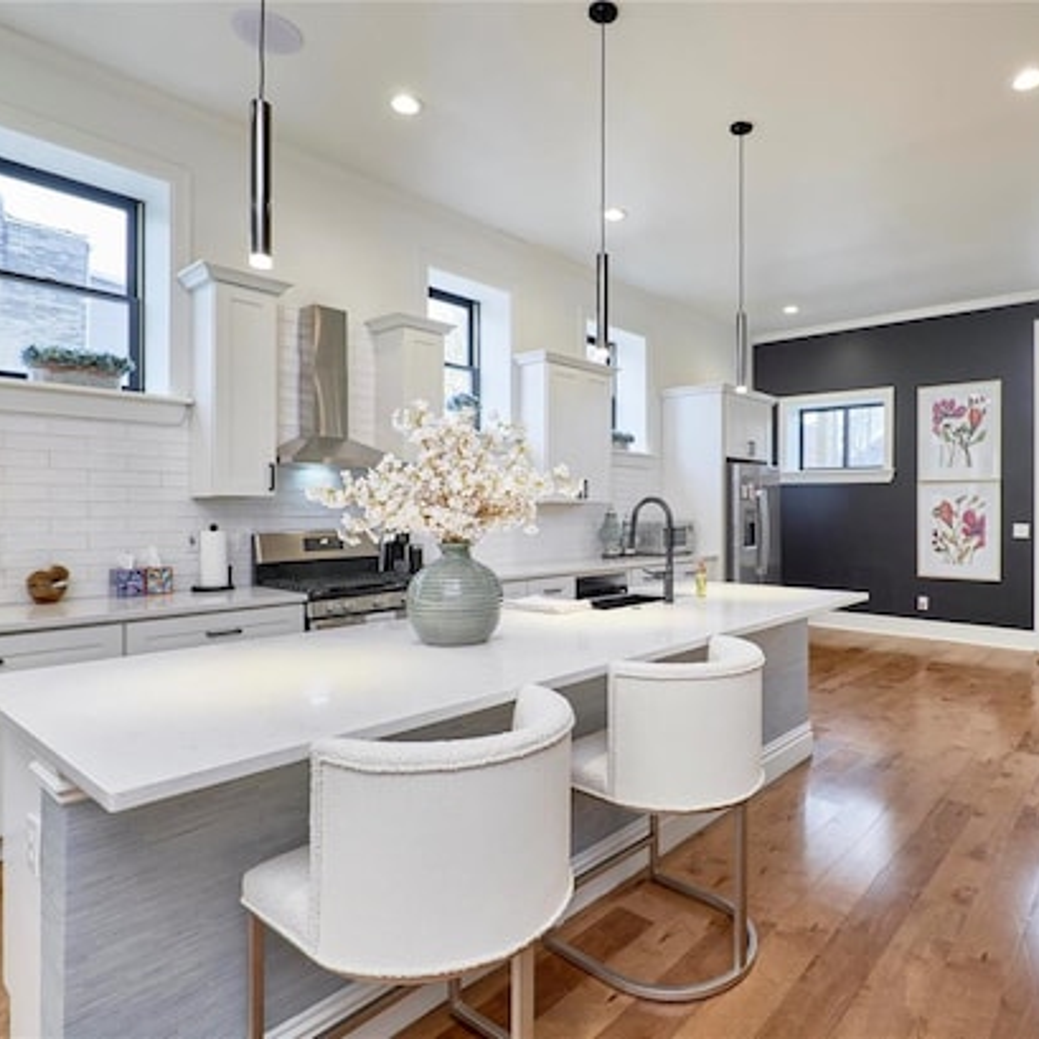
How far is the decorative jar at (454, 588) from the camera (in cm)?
202.1
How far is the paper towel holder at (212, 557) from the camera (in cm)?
352.0
